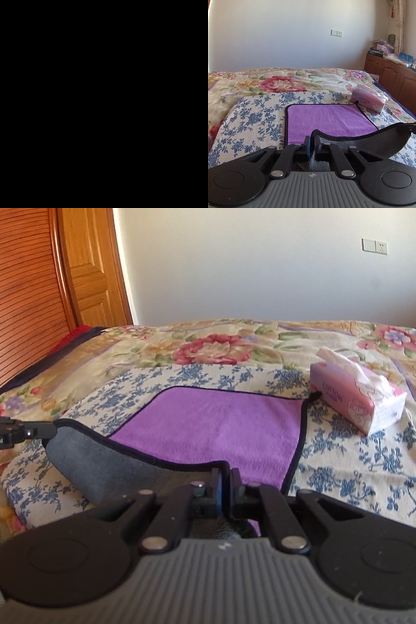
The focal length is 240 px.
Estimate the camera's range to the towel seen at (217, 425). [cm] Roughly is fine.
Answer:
36 cm.
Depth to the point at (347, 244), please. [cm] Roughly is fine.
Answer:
100 cm.
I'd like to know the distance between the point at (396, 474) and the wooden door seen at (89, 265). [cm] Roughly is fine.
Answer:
208 cm.
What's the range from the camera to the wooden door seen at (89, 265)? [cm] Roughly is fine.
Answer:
141 cm.
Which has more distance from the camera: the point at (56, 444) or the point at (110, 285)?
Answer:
The point at (110, 285).
